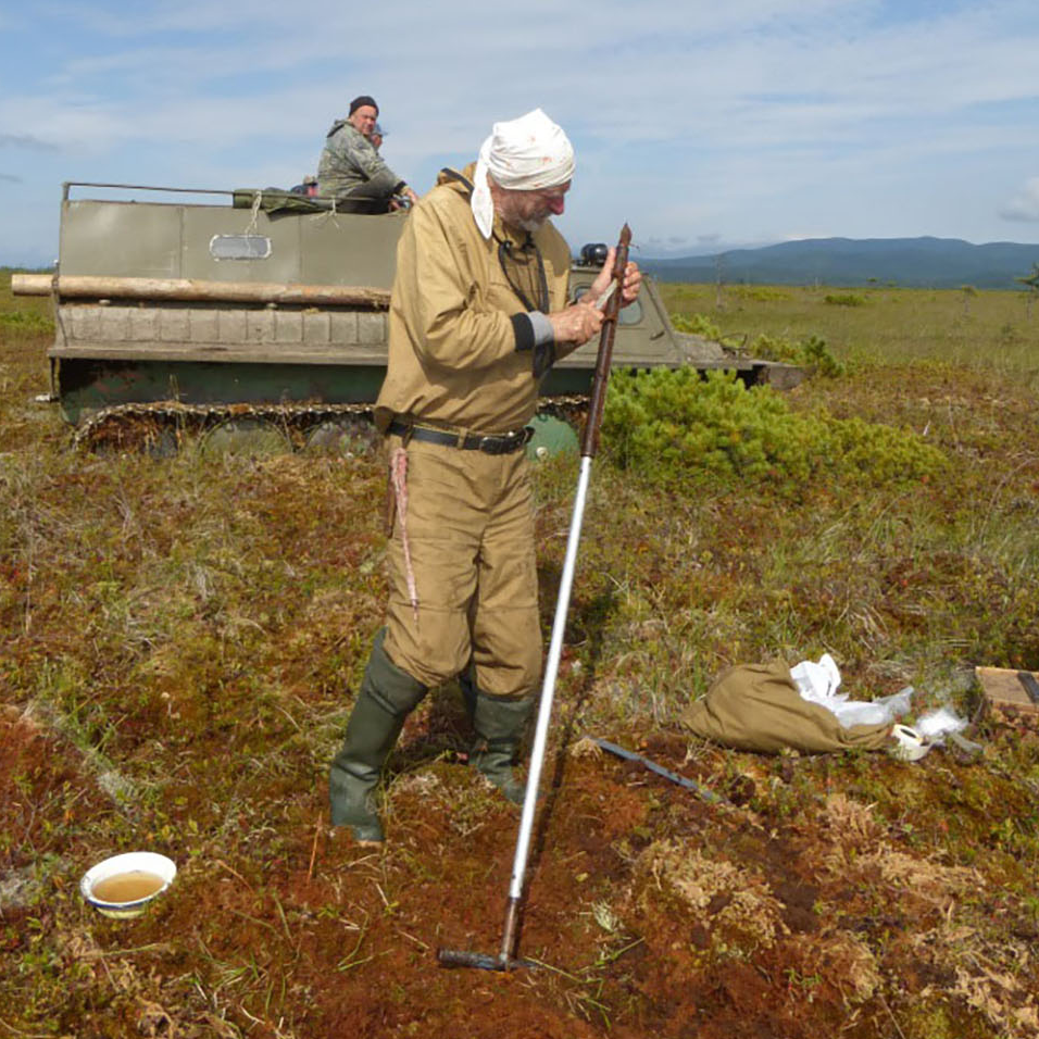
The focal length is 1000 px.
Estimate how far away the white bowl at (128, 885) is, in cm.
329.1
